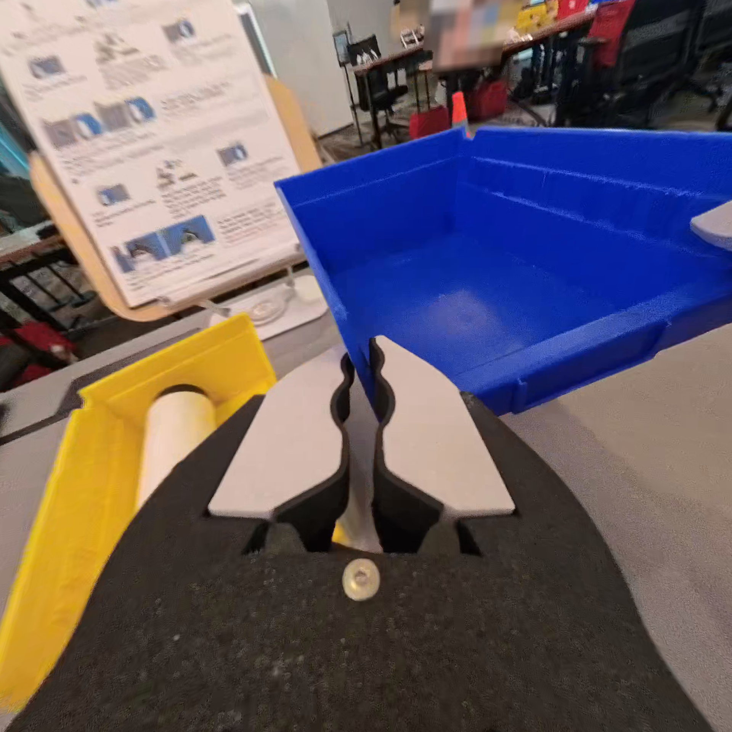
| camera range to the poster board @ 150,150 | 39.1 centimetres |
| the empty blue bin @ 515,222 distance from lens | 28.3 centimetres |
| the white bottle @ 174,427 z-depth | 33.0 centimetres |
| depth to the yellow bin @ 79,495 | 28.3 centimetres |
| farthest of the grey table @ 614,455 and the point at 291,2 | The point at 291,2 |
